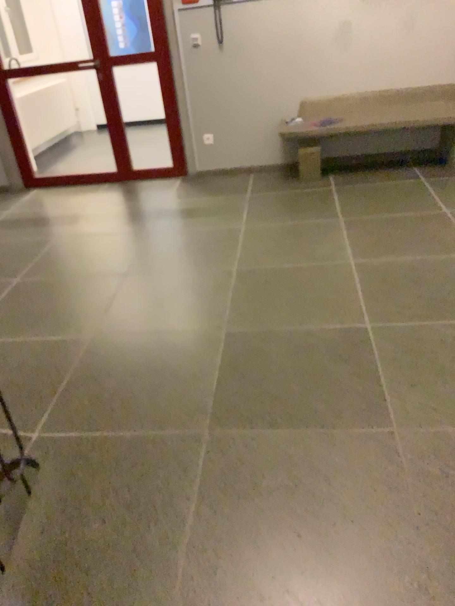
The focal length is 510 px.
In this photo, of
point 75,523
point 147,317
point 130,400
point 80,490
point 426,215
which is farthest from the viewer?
point 426,215

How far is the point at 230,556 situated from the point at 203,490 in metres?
0.26

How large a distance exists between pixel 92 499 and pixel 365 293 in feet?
5.44

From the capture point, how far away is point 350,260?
3.00 metres

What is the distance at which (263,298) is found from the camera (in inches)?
107

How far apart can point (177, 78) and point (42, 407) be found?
3350 mm

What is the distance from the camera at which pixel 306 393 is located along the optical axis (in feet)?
6.72

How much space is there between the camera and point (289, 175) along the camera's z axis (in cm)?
455

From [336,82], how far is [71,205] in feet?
8.30

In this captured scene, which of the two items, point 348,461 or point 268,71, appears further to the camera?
point 268,71

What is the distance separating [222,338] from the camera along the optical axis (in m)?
2.44

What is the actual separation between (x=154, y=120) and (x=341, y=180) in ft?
6.23

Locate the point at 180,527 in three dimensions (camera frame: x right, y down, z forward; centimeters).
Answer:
(-14, 72, 158)

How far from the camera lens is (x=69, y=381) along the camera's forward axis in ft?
7.54

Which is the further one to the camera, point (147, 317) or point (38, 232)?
point (38, 232)

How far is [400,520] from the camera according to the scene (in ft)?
4.94

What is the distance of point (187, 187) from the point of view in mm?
4590

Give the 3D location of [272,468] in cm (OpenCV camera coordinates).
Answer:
(16, 59, 174)

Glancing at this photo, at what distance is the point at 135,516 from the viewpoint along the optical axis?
1631 millimetres

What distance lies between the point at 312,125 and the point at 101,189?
2.01 m

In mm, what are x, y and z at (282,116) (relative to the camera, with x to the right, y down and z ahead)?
(492, -1599, 4500)

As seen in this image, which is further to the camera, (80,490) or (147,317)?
(147,317)

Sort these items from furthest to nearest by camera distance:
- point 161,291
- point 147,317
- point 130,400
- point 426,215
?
1. point 426,215
2. point 161,291
3. point 147,317
4. point 130,400
